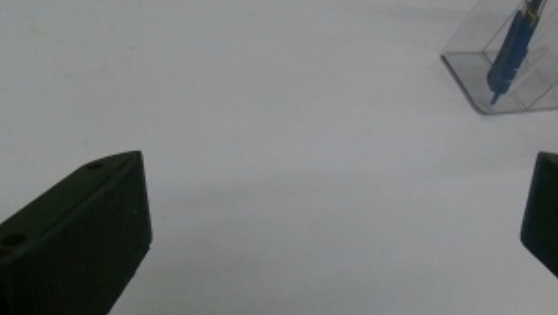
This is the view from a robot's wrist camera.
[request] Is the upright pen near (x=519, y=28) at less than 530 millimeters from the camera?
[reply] Yes.
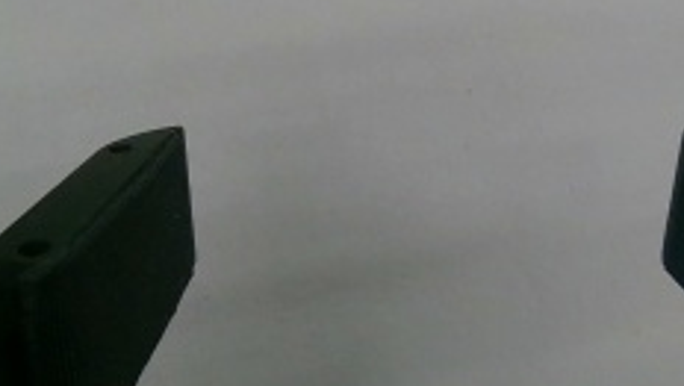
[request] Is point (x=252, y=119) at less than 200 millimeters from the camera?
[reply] Yes.
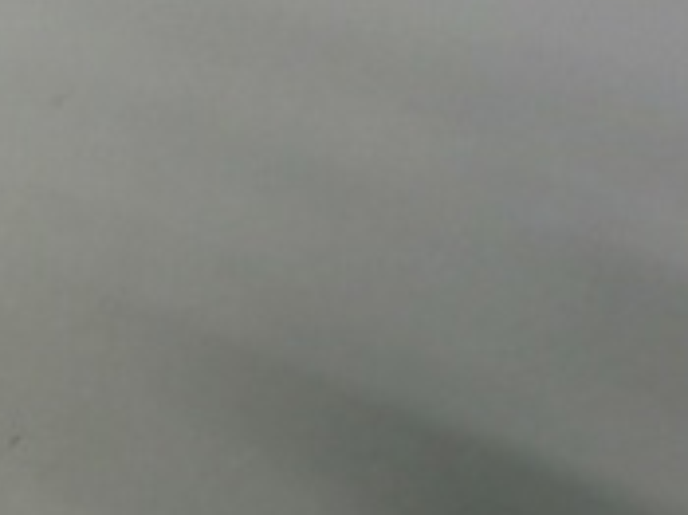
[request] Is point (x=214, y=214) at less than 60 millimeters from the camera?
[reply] No.
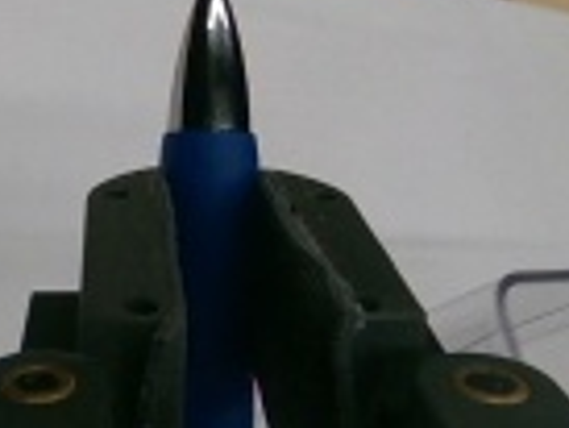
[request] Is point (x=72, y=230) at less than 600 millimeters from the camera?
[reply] Yes.
